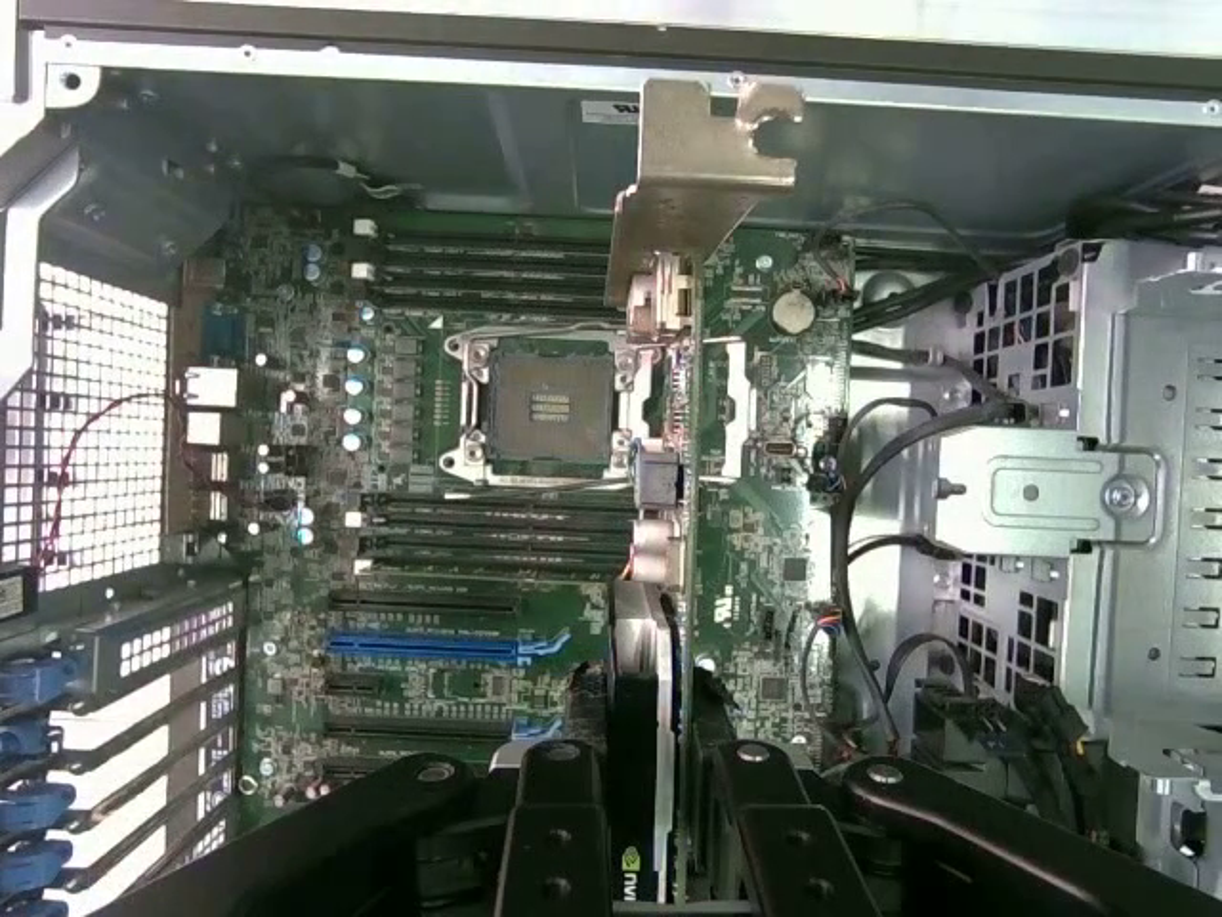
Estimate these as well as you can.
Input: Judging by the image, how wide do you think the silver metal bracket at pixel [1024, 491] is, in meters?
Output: 0.048 m
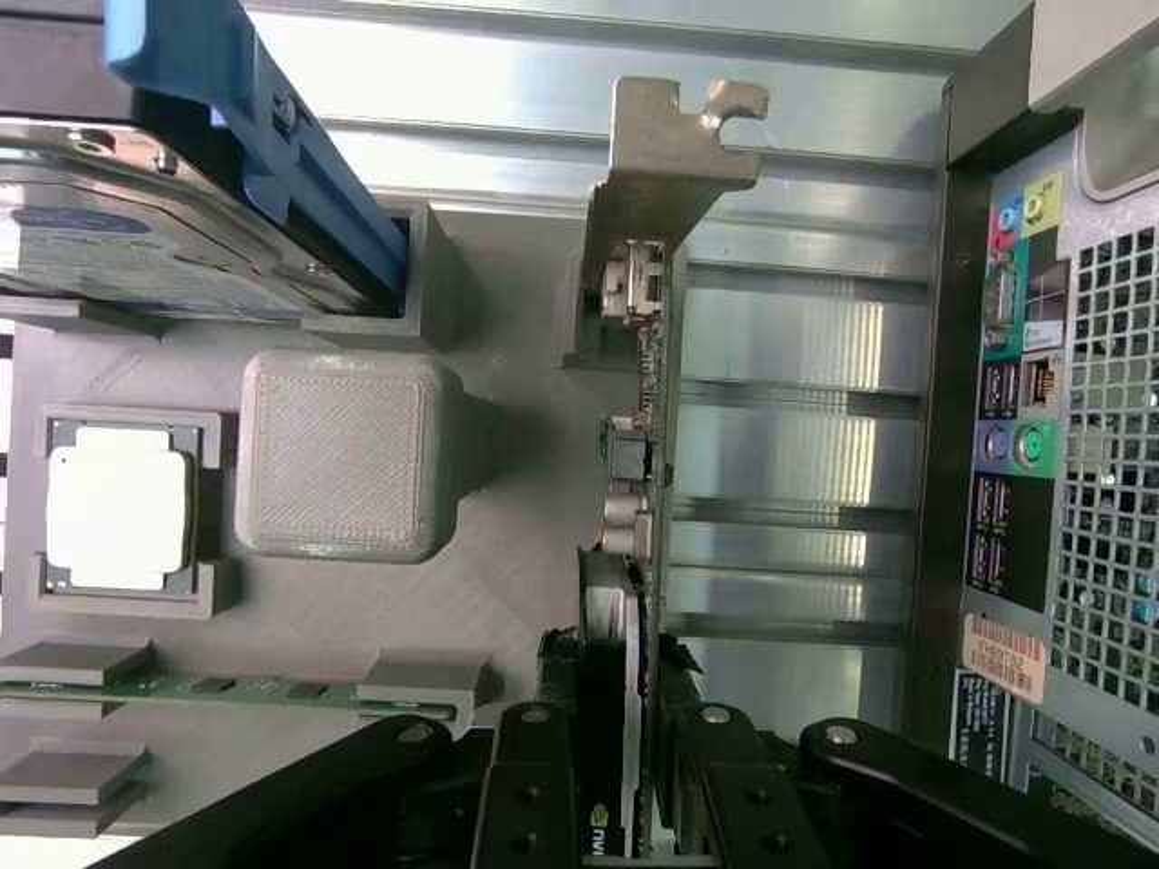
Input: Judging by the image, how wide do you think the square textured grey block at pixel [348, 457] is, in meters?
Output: 0.030 m
